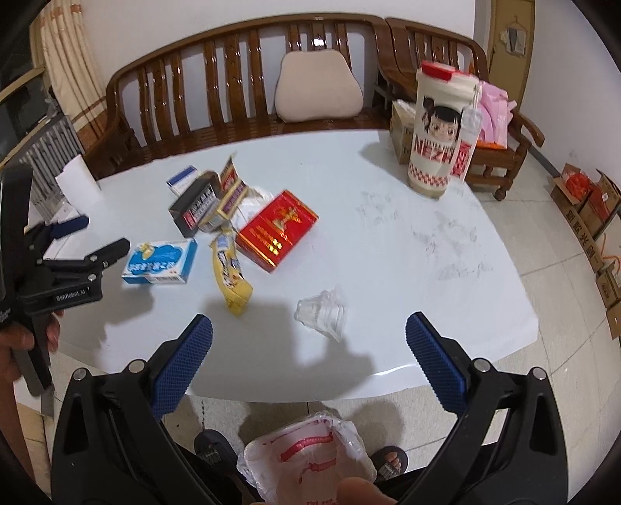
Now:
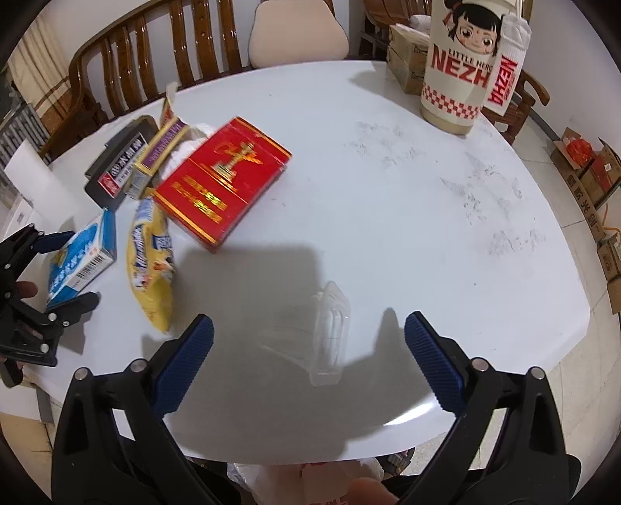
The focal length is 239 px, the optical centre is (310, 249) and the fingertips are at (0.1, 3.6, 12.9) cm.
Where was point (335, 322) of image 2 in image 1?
[340, 312]
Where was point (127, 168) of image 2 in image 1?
[201, 209]
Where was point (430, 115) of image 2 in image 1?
[413, 184]
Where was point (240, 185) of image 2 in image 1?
[288, 234]
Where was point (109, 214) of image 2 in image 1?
[193, 240]
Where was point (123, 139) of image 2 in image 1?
[199, 188]
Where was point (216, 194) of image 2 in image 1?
[275, 238]
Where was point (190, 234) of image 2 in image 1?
[255, 260]
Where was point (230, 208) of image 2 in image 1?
[283, 247]
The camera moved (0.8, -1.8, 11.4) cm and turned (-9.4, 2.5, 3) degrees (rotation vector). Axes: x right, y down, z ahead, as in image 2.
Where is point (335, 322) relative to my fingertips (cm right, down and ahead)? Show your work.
Match in image 1: (340, 312)
Lens distortion: small
With the camera's turn undone = (340, 312) rotated by (9.4, -2.5, -3) degrees = (331, 270)
Disparity in y = 270 - 322 = -52 px
Pixels from centre = 270 - 249 = 21 px
Depth = (focal length * move down - pixels from centre * move ahead) / disparity = (239 * (-1.8) - 21 * 11.4) / (-52) = (-430.2 - 239.4) / (-52) = -669.6 / (-52) = 12.9 cm
Right of the camera: about 1.4 cm
Down from the camera: about 4.1 cm
Offset = (right, down, depth) - fingertips = (1.4, 4.1, 12.9) - (0.1, 3.6, 12.9) = (1.3, 0.5, 0.0) cm
Between the fingers? yes
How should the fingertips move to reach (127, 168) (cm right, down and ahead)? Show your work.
Match in image 1: (201, 209)
Lens distortion: too large to triangulate
Depth: about 18.0 cm
Right of the camera: about -18.8 cm
Down from the camera: about -8.3 cm
Offset = (right, down, depth) - fingertips = (-18.8, -8.3, 18.0) - (0.1, 3.6, 12.9) = (-18.9, -11.9, 5.1) cm
Between the fingers? no
